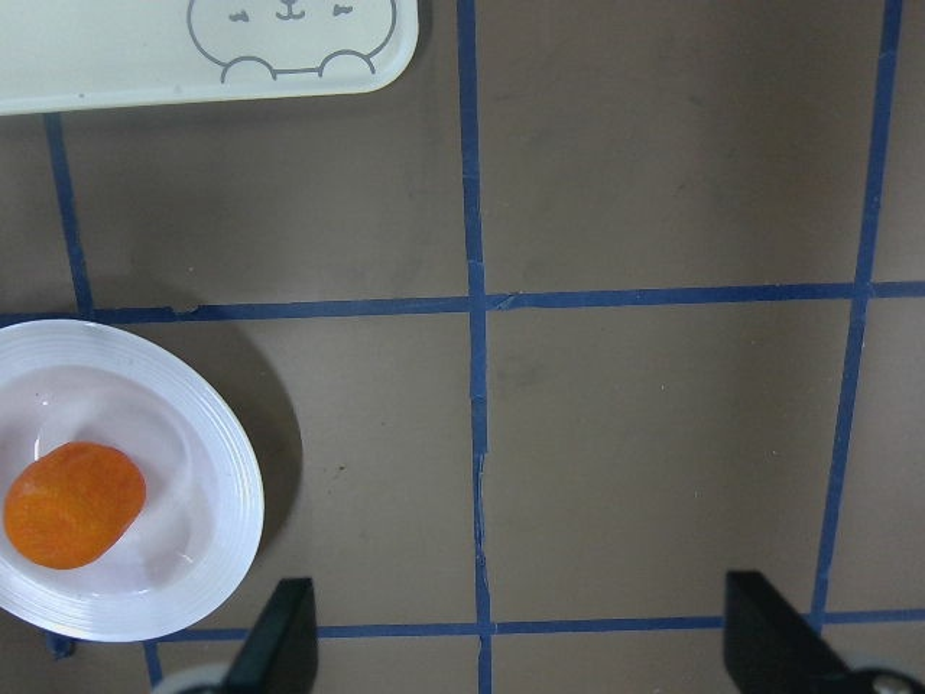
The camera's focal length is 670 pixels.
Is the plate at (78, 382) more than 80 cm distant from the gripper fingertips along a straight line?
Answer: no
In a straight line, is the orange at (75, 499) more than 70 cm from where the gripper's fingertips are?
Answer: no
